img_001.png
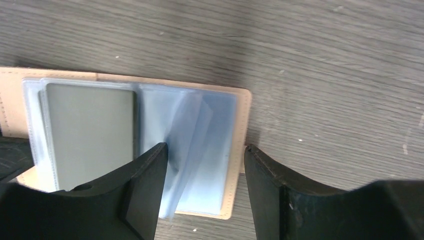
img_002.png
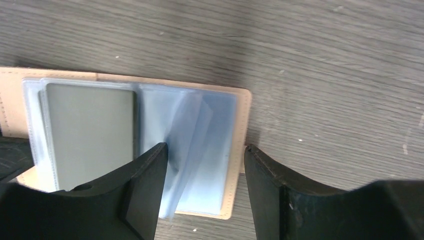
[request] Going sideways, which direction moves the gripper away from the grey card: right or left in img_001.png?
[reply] right
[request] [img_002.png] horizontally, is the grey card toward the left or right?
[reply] left
